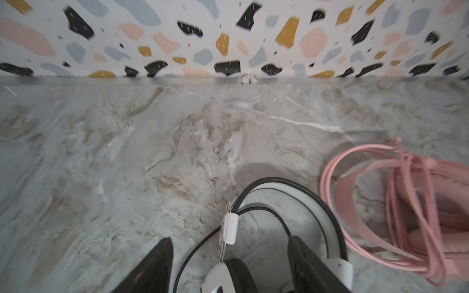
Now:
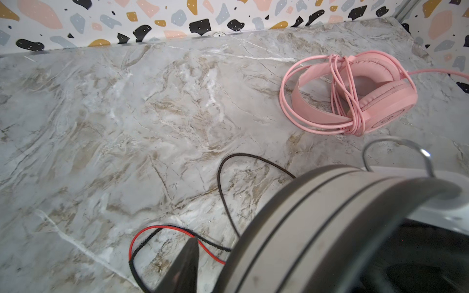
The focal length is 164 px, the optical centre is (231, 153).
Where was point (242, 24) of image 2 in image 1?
[280, 70]
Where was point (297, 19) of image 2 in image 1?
[347, 70]
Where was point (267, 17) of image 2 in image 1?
[311, 65]
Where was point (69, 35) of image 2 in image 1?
[64, 63]
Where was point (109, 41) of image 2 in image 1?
[114, 73]
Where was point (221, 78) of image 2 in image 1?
[246, 148]
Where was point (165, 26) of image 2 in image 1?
[185, 64]
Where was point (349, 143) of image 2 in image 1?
[408, 275]
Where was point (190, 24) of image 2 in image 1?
[217, 64]
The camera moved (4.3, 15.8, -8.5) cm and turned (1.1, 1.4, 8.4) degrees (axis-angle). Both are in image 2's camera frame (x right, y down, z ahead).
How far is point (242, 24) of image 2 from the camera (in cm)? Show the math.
Same point in image 1: (280, 70)
Lens distortion: small, but non-square pixels can throw off triangulation
Depth ~ 47.0 cm
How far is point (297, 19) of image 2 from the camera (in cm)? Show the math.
Same point in image 1: (347, 70)
Lens distortion: small, but non-square pixels can throw off triangulation
Depth ~ 49.7 cm
